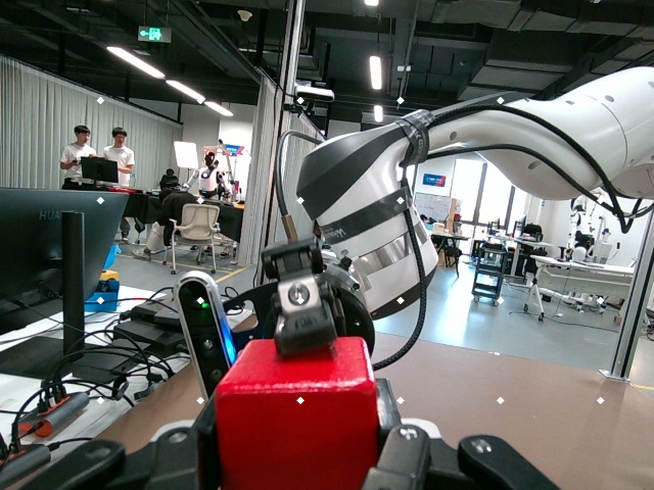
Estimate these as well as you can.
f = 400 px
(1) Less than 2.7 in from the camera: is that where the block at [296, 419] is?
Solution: No
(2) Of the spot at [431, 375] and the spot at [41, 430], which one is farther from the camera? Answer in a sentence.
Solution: Comparing the spot at [431, 375] and the spot at [41, 430], the more distant object is the spot at [431, 375].
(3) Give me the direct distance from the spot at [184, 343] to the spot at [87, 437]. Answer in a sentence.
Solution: The distance from the spot at [184, 343] to the spot at [87, 437] is 15.8 in.
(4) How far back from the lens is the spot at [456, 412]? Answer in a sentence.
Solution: The distance between the camera and the spot at [456, 412] comes out to 35.3 in.
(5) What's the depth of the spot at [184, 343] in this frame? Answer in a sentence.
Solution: The camera is separated from the spot at [184, 343] by 41.2 in.
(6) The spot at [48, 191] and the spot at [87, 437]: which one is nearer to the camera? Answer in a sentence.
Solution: Measured from the camera, the closer of the spot at [48, 191] and the spot at [87, 437] is the spot at [87, 437].
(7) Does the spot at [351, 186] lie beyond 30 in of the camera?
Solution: No
